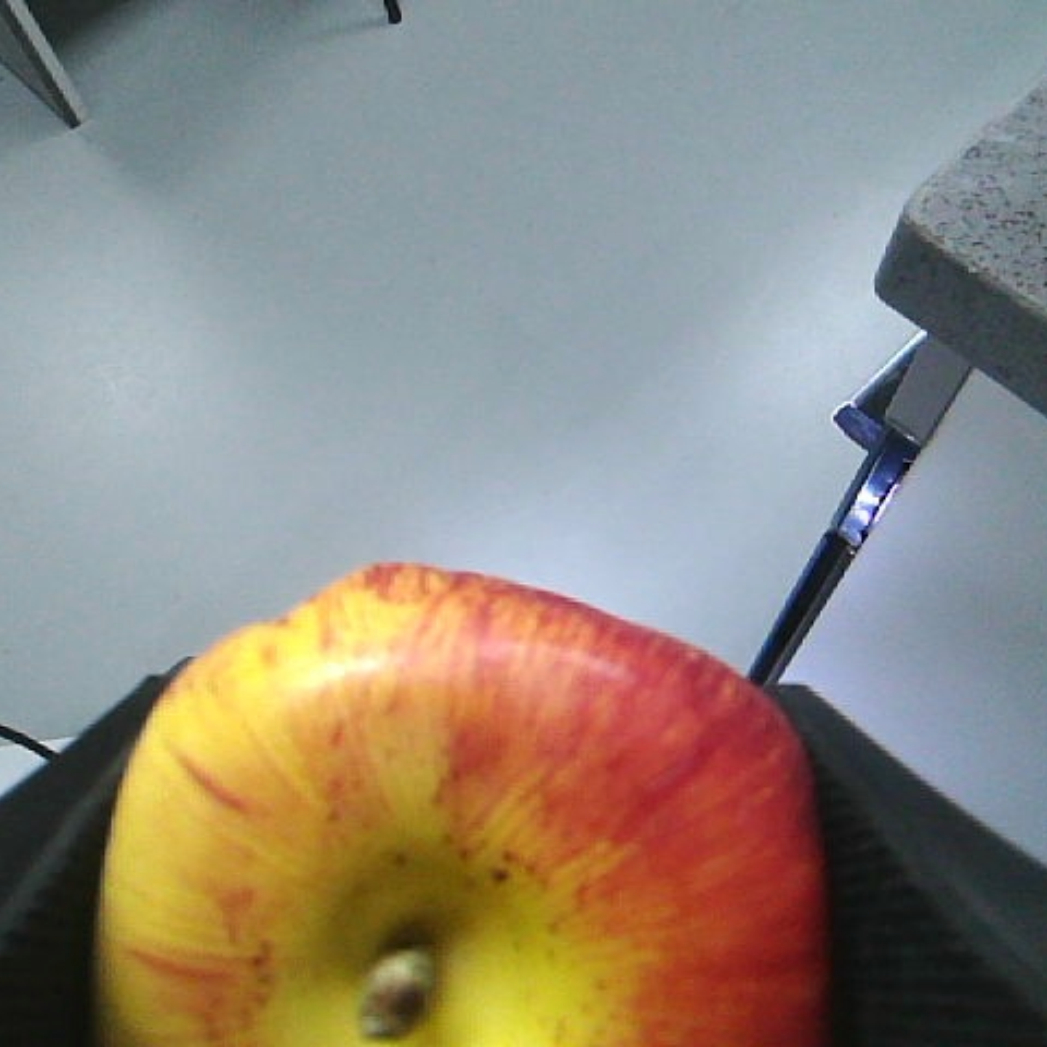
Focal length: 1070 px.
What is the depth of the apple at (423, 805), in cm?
9.1
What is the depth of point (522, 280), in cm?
138.4
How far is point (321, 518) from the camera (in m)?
1.280
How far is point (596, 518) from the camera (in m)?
1.253
